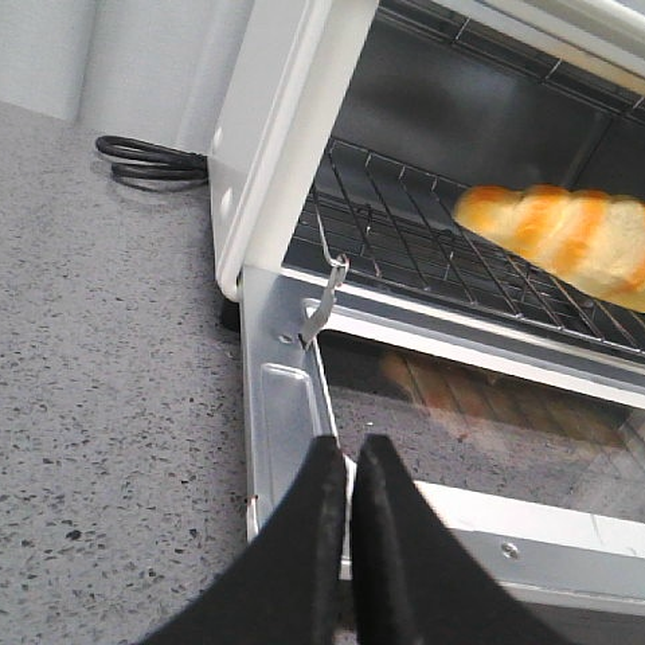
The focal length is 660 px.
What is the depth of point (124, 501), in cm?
21.5
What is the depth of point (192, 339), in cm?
31.5
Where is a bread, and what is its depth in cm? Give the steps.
Location: (602, 242)
Endpoints: (576, 288), (606, 195)
Apparent span = sqrt((606 - 576)^2 + (288 - 195)^2) = 98 px
Actual span: about 5.1 cm
Distance = focal length * actual span / apparent span = 660 * 5.1 / 98 = 34.3 cm
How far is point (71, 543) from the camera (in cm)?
19.5
